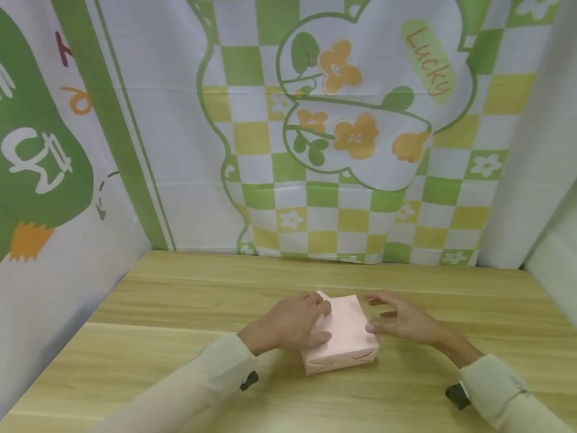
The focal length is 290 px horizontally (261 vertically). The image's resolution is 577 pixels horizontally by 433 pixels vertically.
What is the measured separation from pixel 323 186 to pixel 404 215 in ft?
0.718

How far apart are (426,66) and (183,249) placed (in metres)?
0.723

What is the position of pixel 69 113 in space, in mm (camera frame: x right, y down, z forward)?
(-436, -230, 616)

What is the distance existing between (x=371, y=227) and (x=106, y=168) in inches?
24.64

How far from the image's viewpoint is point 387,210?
0.635 metres

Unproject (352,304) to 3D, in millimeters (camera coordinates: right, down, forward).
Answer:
(126, 189, 558)

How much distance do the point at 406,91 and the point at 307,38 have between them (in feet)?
0.646

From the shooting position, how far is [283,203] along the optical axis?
0.673 metres

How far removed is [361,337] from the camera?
0.491 meters

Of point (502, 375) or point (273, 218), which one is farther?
point (273, 218)

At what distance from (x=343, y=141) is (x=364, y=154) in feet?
0.172

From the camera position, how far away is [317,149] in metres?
0.596

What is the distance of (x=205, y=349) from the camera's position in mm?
404

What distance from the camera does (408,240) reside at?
0.708 metres

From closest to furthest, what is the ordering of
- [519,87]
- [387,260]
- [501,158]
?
[519,87], [501,158], [387,260]

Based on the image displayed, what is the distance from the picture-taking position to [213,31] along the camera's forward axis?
1.626 ft

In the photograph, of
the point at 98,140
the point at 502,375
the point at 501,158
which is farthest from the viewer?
the point at 98,140

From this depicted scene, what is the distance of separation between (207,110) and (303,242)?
388mm

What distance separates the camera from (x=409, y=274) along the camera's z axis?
0.688 meters

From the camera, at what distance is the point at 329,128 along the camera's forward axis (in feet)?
1.847

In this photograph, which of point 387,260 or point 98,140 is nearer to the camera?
point 98,140

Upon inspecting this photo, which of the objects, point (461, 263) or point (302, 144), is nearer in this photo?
point (302, 144)

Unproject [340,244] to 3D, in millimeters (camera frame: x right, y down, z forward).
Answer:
(128, 76, 710)
